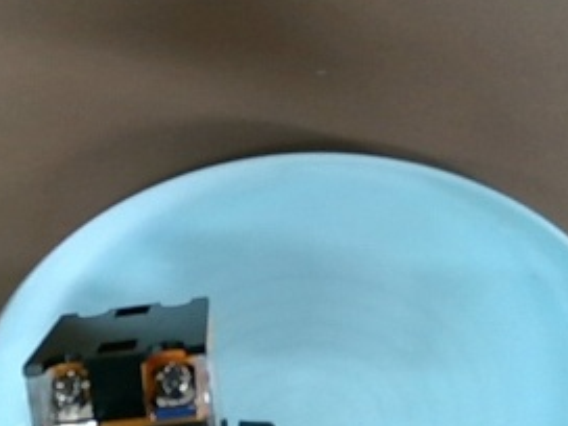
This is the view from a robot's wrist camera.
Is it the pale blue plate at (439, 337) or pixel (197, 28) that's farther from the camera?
The pale blue plate at (439, 337).
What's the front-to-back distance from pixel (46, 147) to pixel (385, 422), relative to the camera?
About 1.3 inches.
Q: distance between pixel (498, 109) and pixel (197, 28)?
About 2.9 inches.
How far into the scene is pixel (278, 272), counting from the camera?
About 8.3 inches.
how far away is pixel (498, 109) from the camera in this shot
About 7.8 inches.
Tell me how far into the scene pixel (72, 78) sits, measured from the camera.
About 7.5 inches.
